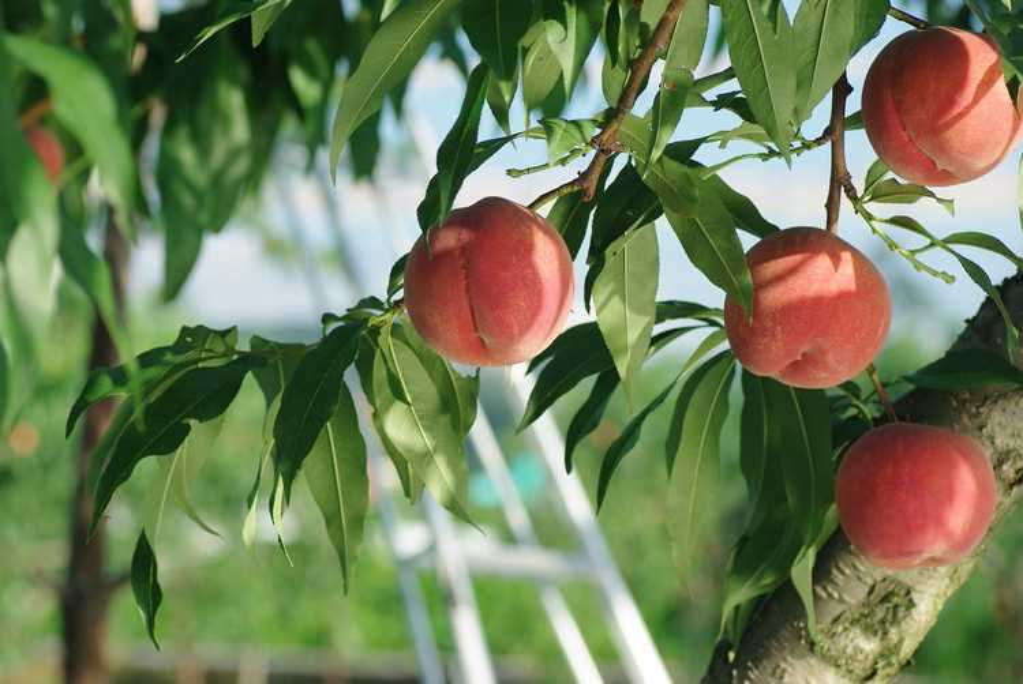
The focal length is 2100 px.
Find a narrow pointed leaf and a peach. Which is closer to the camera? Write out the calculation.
Narrow pointed leaf: pixel (697, 455), depth ≈ 102.9 cm
Peach: pixel (490, 284), depth ≈ 86.8 cm
Depths: 86.8 < 102.9
Answer: peach
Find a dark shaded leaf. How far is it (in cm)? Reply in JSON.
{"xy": [146, 585], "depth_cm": 93.5}
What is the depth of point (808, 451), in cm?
98.4
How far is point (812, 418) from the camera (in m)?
0.990
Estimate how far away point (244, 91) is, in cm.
154.3
